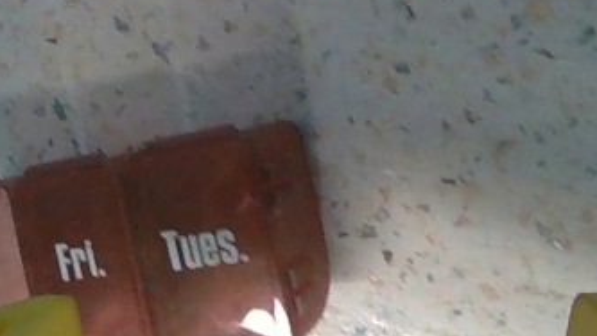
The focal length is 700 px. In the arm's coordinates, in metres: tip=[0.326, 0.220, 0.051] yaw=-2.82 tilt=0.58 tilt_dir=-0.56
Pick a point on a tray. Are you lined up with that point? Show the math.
Tray: pixel (151, 252)
Where the gripper would land: (406, 251)
Offset right in the picture ≈ -0.040 m
Offset up in the picture ≈ 0.002 m
Picture right, in the arm's axes = (cos(yaw), sin(yaw)) = (cos(-2.82), sin(-2.82)) = (-0.949, -0.316)
Picture up, in the arm's axes = (-sin(yaw), cos(yaw)) = (0.316, -0.949)
Move = offset right × picture right + offset up × picture up = -0.040 × (-0.949, -0.316) + 0.002 × (0.316, -0.949) = (0.039, 0.011) m
New position = tip + move = (0.326, 0.220) + (0.039, 0.011) = (0.365, 0.231) m
Length of the move = √(0.039² + 0.011²) = 0.041 m
Lined up (within 0.02 m)? 0.041 ≥ 0.02, so no
